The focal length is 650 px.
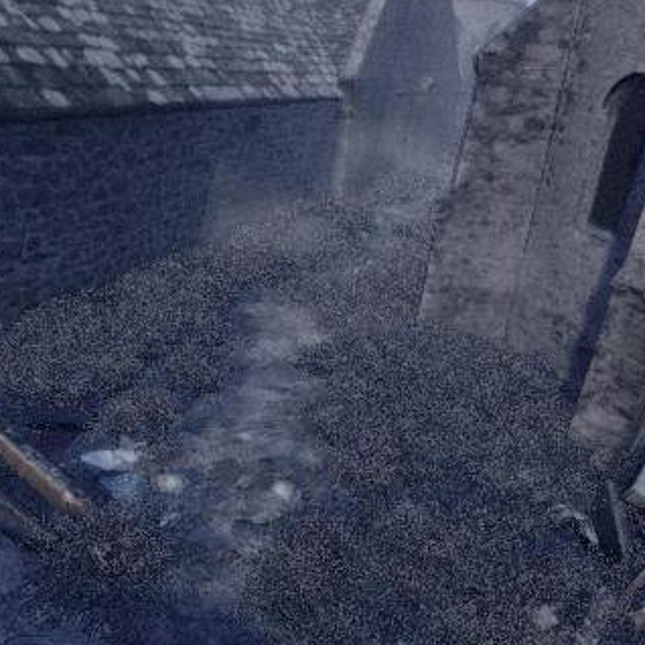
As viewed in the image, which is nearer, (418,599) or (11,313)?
(418,599)

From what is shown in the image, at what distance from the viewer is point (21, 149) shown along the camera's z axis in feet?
27.1

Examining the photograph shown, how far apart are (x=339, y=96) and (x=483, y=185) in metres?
8.60

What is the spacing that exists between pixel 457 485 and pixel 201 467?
261 cm

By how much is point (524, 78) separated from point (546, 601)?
261 inches

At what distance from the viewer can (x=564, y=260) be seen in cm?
874

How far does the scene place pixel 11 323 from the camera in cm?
855

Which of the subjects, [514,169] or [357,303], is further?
[357,303]

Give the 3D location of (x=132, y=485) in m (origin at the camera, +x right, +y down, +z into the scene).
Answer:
(-1.75, 1.55, 6.06)

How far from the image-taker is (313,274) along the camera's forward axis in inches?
433

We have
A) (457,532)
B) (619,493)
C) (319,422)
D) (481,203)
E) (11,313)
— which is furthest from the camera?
(481,203)

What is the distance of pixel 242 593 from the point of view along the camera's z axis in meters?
4.72

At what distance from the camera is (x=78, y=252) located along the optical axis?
31.2ft

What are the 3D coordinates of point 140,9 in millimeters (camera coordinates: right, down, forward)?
(-2969, -5146, 11426)

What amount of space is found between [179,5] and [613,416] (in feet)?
35.2

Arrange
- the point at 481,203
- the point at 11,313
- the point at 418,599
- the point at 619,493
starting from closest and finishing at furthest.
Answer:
the point at 418,599, the point at 619,493, the point at 11,313, the point at 481,203

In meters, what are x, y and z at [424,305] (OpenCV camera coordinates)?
(1.60, -0.23, 9.92)

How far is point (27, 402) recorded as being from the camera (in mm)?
6987

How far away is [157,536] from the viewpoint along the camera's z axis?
17.5ft

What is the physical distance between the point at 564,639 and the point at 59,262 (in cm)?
781

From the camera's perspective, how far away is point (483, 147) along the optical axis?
901cm

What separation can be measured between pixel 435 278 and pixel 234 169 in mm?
5274

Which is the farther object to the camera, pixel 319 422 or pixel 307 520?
pixel 319 422
